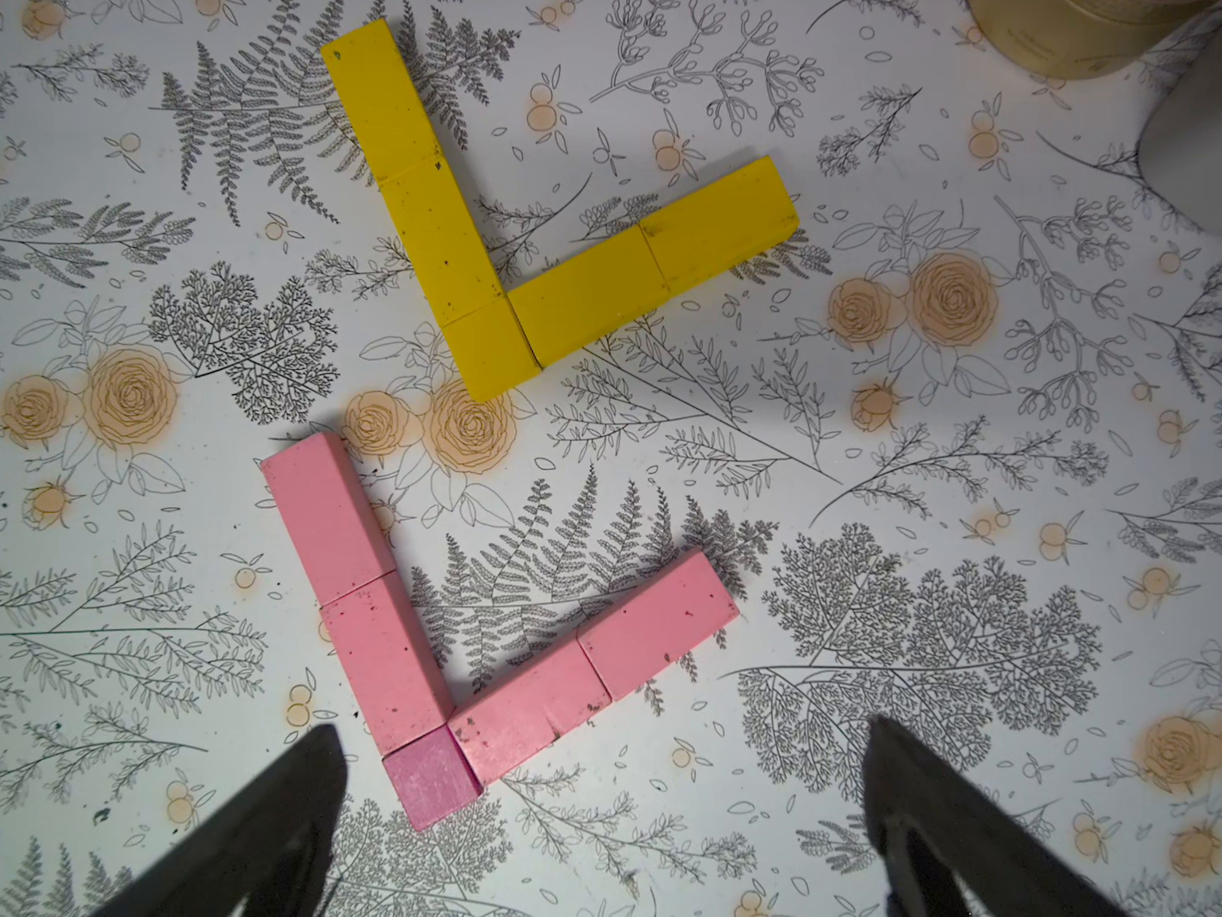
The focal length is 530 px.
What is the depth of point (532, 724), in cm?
21.2
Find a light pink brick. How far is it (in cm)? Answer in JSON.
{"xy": [338, 540], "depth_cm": 21.4}
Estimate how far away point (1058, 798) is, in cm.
22.5
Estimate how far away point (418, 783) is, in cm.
21.0
